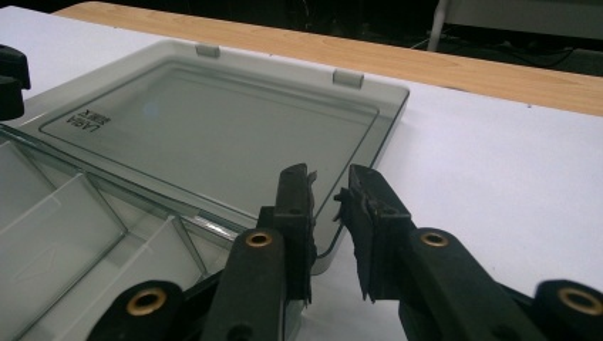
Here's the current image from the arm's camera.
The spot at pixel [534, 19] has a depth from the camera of 124 cm.
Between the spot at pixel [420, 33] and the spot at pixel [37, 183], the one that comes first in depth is the spot at pixel [37, 183].
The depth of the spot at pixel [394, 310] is 12 cm.
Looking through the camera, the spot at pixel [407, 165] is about 17 cm away.
